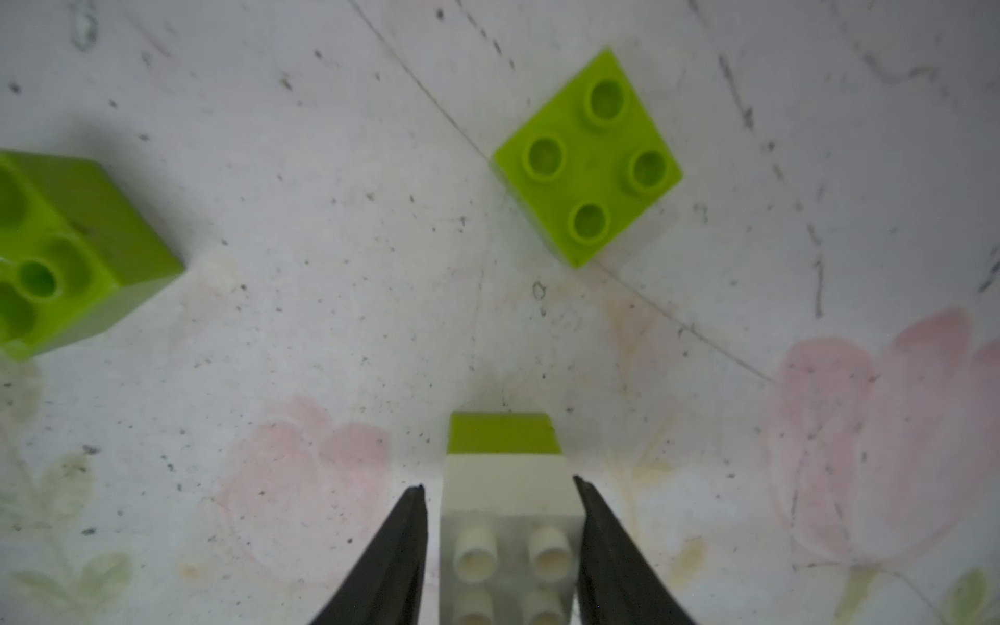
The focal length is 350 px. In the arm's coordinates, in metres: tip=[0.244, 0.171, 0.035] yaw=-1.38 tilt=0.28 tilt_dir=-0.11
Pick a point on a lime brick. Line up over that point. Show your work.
Lime brick: pixel (480, 433)
Spot straight below the gripper: (497, 508)
Error right in the image ≈ -0.004 m
Error up in the image ≈ 0.015 m
Image right, in the arm's axes = (cos(yaw), sin(yaw)) = (cos(-1.38), sin(-1.38)) = (0.190, -0.982)
Image up, in the arm's axes = (-sin(yaw), cos(yaw)) = (0.982, 0.190)
Move = error right × image right + error up × image up = -0.004 × (0.190, -0.982) + 0.015 × (0.982, 0.190) = (0.014, 0.007) m
Goal = tip + move = (0.244, 0.171) + (0.014, 0.007) = (0.258, 0.178) m
Length of the move = √(0.014² + 0.007²) = 0.016 m
Already lined up (within 0.02 m)? 0.016 < 0.02, so yes
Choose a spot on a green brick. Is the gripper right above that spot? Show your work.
Green brick: pixel (588, 165)
Spot straight below the gripper: (497, 508)
Error right in the image ≈ 0.020 m
Error up in the image ≈ 0.082 m
Image right, in the arm's axes = (cos(yaw), sin(yaw)) = (cos(-1.38), sin(-1.38)) = (0.190, -0.982)
Image up, in the arm's axes = (-sin(yaw), cos(yaw)) = (0.982, 0.190)
Move = error right × image right + error up × image up = 0.020 × (0.190, -0.982) + 0.082 × (0.982, 0.190) = (0.084, -0.004) m
Goal = tip + move = (0.244, 0.171) + (0.084, -0.004) = (0.328, 0.167) m
Length of the move = √(0.084² + (-0.004)²) = 0.084 m
Lined up (within 0.02 m)? 0.084 ≥ 0.02, so no
